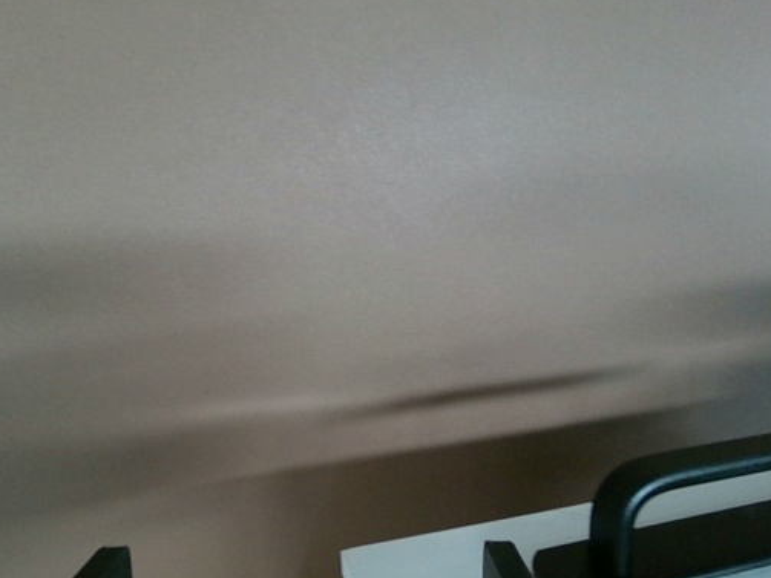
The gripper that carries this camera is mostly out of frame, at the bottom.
Along the approach axis only, how far from the fingertips to the handle at (x=644, y=477) (centimetres)?
around 2.7 cm
Based on this wrist cam shot, is the handle at (x=644, y=477) left of where the TCP is now?
no
From the end effector's own viewpoint, up or down to point at the handle at (x=644, y=477)?
up
